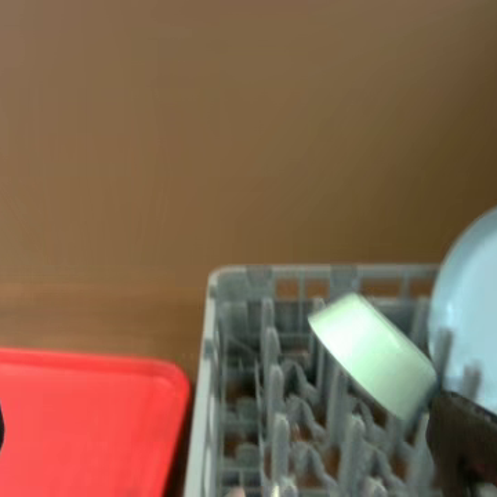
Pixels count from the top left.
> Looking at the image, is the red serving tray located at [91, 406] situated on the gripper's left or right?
left
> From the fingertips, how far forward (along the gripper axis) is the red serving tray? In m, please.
0.274
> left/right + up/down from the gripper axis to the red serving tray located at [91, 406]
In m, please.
0.128 to the left / 0.266 down
